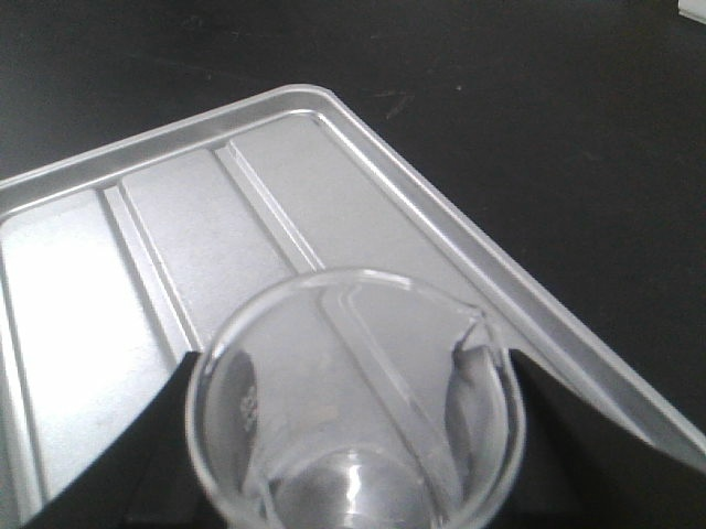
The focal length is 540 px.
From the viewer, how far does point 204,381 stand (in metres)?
0.09

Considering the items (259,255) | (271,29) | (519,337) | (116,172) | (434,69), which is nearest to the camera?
(519,337)

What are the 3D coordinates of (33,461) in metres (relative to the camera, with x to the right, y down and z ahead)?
(-0.078, 0.053, 0.134)

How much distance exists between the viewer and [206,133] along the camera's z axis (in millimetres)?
221

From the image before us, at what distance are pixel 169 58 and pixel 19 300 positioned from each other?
0.16 m

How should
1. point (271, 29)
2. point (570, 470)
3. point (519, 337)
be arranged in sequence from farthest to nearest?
point (271, 29) → point (519, 337) → point (570, 470)

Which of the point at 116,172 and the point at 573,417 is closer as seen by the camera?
the point at 573,417

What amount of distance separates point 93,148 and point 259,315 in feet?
0.53

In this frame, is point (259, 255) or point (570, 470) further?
point (259, 255)

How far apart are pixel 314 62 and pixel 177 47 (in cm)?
7.6

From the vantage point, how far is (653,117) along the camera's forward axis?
0.758 feet

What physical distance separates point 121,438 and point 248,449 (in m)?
0.03

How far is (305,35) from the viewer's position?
0.29 meters

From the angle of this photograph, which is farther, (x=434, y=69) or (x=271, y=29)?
(x=271, y=29)

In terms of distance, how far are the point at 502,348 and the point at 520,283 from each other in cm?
6.2

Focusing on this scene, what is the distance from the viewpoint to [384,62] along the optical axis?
0.891ft

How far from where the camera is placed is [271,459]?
12.0cm

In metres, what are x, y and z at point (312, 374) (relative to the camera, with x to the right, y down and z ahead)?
(-0.009, 0.028, 0.119)

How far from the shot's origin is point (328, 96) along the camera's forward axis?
0.23 m

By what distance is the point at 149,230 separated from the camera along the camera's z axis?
18.9 cm

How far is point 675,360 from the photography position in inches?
5.96

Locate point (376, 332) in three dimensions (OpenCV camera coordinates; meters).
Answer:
(0.005, 0.018, 0.117)

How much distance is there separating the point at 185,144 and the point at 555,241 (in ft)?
0.47
